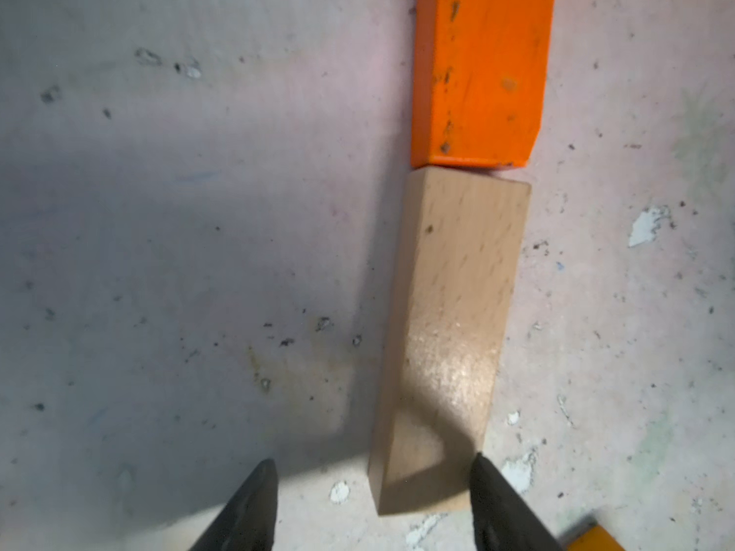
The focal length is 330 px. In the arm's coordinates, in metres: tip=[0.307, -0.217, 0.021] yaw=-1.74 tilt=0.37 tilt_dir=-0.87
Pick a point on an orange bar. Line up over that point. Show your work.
Orange bar: pixel (483, 2)
Spot straight below the gripper: (373, 462)
Gap right in the picture ≈ 0.021 m
Gap up in the picture ≈ 0.107 m
Picture right, in the arm's axes = (cos(yaw), sin(yaw)) = (cos(-1.74), sin(-1.74)) = (-0.168, -0.986)
Picture up, in the arm's axes = (-sin(yaw), cos(yaw)) = (0.986, -0.168)
Move = gap right * picture right + gap up * picture up = 0.021 * (-0.168, -0.986) + 0.107 * (0.986, -0.168) = (0.102, -0.039) m
New position = tip + move = (0.307, -0.217) + (0.102, -0.039) = (0.409, -0.256) m
Length of the move = sqrt(0.102^2 + (-0.039)^2) = 0.109 m
Lined up to begin with (within 0.02 m)? 0.109 >= 0.02, so no
